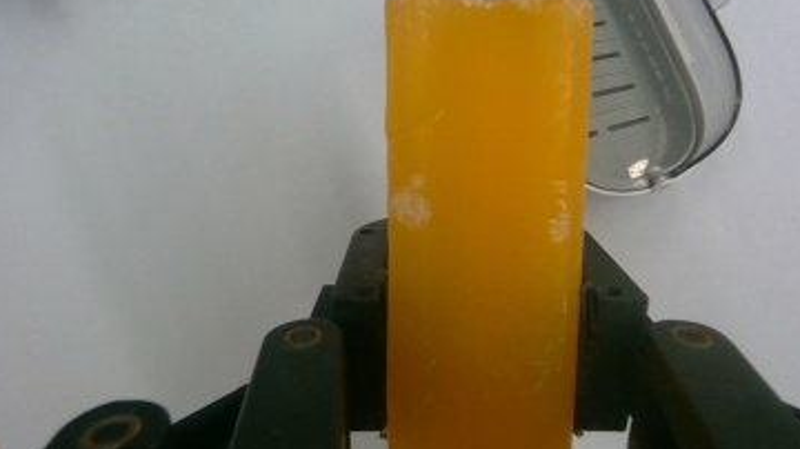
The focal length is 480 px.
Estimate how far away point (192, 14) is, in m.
0.24
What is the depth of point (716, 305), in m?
0.23
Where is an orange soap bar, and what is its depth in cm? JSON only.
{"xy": [487, 58], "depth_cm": 7.0}
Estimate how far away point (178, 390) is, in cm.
21.5
